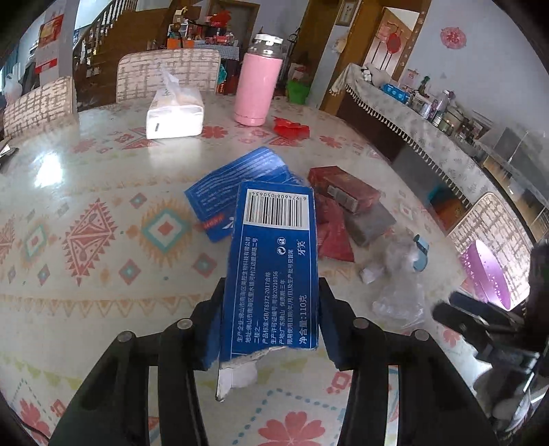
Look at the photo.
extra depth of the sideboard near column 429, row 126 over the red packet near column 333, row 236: 24.5 inches
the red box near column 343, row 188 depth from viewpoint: 9.6 inches
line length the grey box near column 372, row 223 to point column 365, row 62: 114.1 inches
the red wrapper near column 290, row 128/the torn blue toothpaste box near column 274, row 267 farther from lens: The red wrapper
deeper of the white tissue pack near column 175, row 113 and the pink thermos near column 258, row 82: The pink thermos
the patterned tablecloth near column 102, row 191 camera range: 7.7 inches
